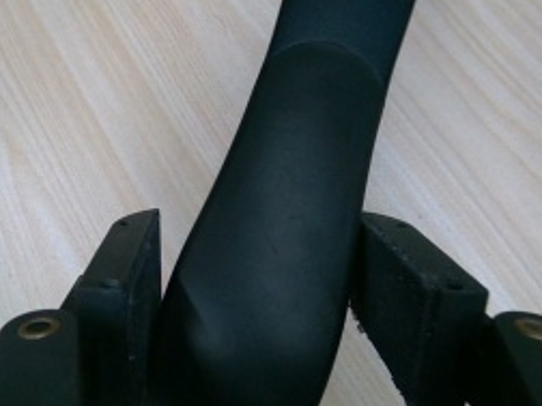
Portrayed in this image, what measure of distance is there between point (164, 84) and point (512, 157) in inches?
5.96

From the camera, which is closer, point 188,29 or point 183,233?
point 183,233

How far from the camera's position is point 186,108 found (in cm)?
20.5

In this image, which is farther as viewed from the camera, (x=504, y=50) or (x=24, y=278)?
(x=504, y=50)

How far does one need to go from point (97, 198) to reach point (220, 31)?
0.313 ft

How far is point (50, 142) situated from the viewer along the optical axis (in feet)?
0.645

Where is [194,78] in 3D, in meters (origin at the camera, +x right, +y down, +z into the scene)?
(-0.035, -0.056, 0.209)

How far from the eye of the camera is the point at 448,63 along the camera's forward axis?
21.8 cm

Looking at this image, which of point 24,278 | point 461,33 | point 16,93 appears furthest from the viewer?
point 461,33

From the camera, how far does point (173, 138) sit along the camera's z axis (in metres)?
0.200

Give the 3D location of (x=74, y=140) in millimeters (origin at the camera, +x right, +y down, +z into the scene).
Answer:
(-86, -27, 197)

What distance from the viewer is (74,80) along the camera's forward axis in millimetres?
206

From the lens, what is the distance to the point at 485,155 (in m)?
0.207

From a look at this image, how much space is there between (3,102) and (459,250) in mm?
206

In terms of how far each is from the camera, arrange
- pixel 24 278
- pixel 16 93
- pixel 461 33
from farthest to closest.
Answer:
1. pixel 461 33
2. pixel 16 93
3. pixel 24 278

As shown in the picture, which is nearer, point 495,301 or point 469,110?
point 495,301

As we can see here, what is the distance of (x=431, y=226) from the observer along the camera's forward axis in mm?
196

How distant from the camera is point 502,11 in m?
0.228

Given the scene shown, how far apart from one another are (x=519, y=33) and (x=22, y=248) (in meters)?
0.237

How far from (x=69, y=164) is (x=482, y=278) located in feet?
0.574

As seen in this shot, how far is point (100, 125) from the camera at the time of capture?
20.0cm

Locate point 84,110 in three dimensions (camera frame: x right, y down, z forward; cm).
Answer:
(-8.3, -4.1, 20.2)

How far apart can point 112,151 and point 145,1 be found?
0.255ft
